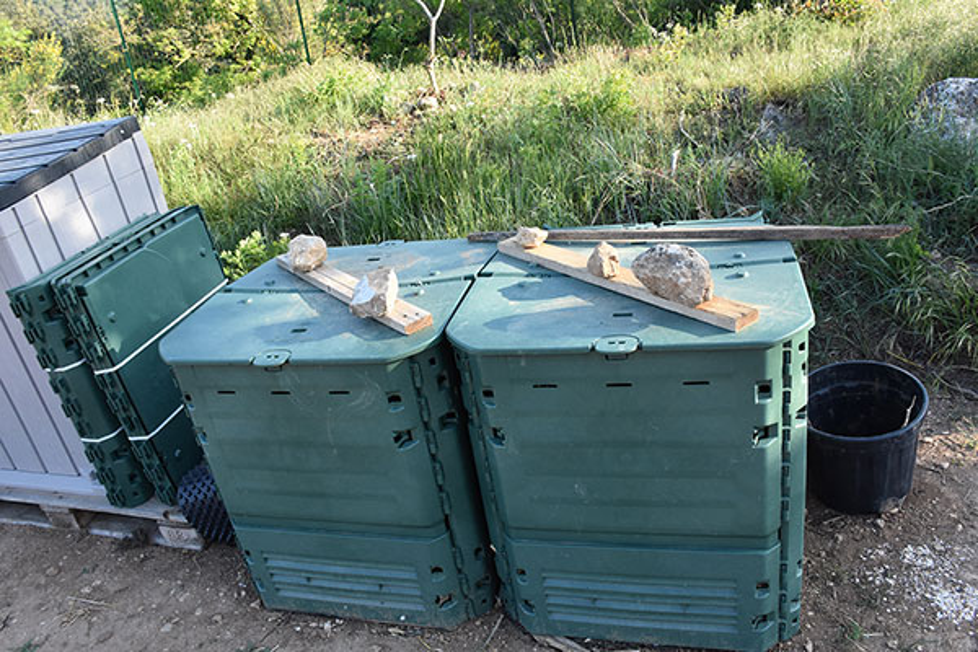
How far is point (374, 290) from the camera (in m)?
2.54
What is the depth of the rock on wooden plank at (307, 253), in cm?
305.5
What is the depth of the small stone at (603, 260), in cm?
252.7
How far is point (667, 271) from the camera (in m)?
2.27
